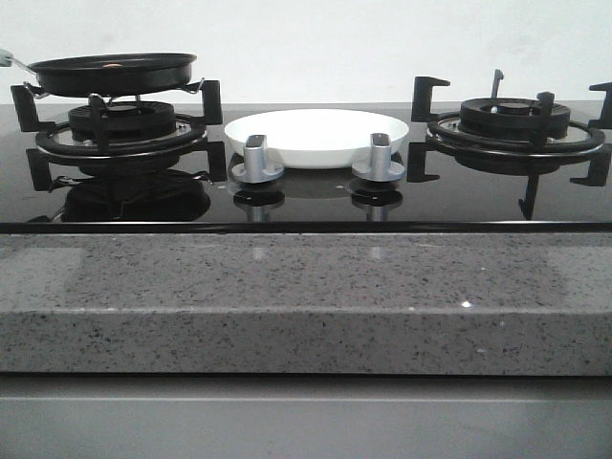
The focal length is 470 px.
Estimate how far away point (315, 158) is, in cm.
39.6
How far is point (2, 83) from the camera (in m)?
0.793
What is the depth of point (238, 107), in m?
0.795
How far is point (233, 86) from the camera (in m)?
0.781
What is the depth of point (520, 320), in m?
0.233
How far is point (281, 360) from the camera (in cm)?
24.4
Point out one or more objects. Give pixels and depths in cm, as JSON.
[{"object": "black frying pan mint handle", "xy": [96, 75], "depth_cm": 42.7}, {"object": "white round plate", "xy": [291, 131], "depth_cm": 55.4}, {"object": "black glass gas stove", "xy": [186, 166], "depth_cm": 83.6}]
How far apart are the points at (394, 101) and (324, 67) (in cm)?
12.8
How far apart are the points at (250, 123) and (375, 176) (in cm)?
22.2
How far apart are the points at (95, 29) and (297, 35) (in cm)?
32.5
